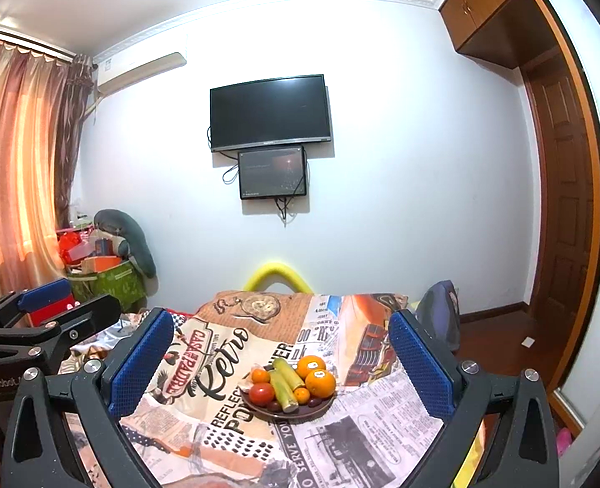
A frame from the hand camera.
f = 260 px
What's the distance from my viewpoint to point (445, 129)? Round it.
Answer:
It's roughly 4 ft from the lens.
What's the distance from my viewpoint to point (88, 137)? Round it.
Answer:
Point (88, 137) sits about 5 ft away.
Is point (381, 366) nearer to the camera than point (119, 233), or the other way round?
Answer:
Point (381, 366), by the look of it.
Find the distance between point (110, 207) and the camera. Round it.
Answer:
5 ft.
